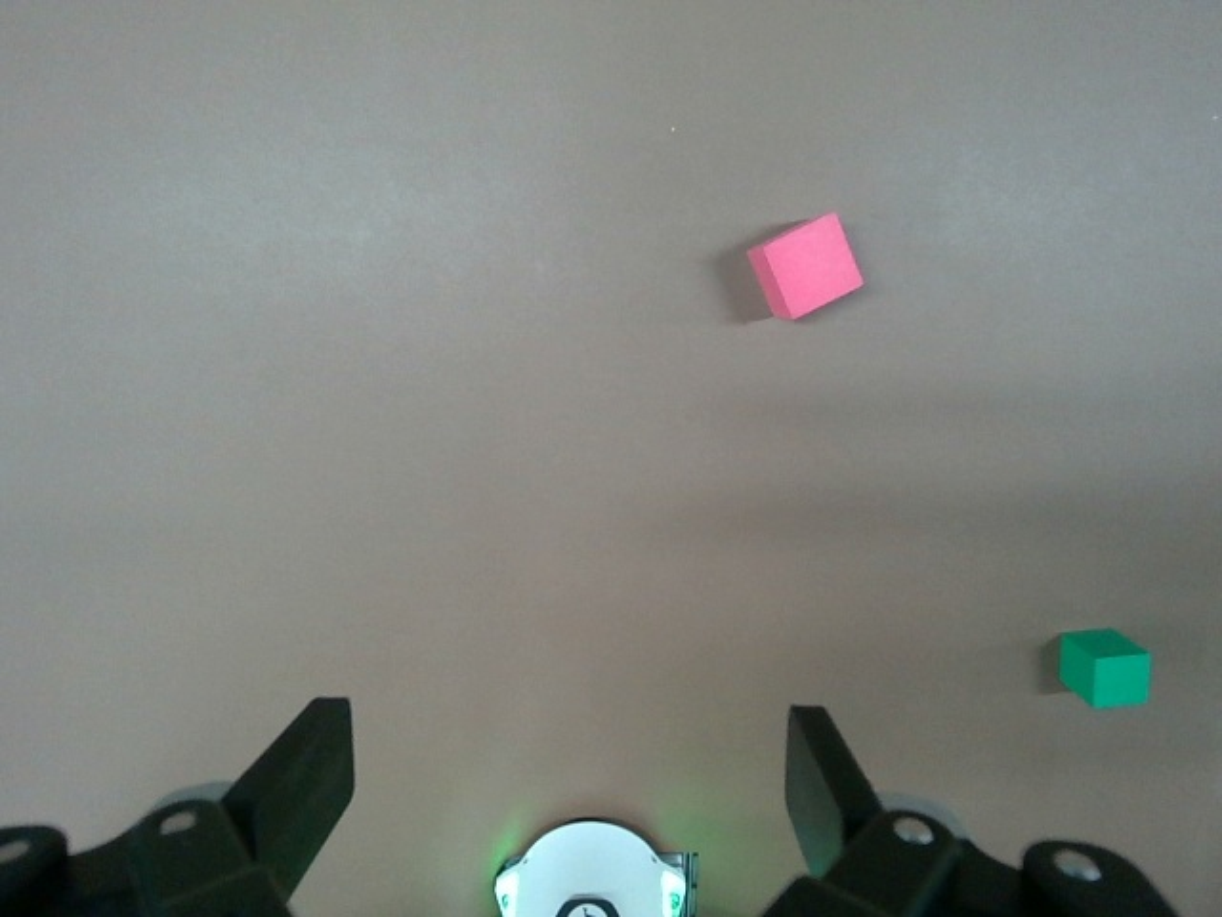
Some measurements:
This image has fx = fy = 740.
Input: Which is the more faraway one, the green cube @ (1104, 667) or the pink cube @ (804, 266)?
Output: The farther one is the green cube.
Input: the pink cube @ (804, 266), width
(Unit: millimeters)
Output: 69 mm
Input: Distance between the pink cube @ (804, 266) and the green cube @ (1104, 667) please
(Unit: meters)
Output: They're about 0.448 m apart.
